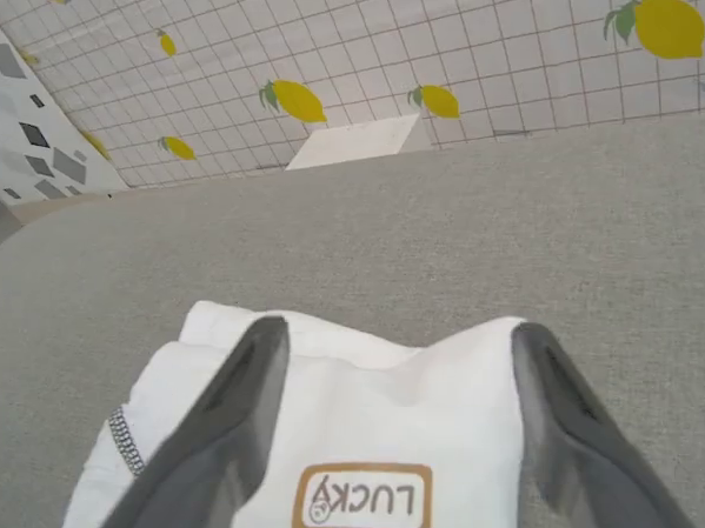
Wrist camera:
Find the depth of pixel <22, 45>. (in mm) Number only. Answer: 1220
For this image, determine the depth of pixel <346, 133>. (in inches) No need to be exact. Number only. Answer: 41
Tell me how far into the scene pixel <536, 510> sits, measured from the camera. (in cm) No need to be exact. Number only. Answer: 19
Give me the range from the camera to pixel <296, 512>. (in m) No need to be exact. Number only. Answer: 0.18
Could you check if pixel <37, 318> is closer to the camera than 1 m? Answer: yes
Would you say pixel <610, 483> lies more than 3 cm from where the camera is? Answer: yes
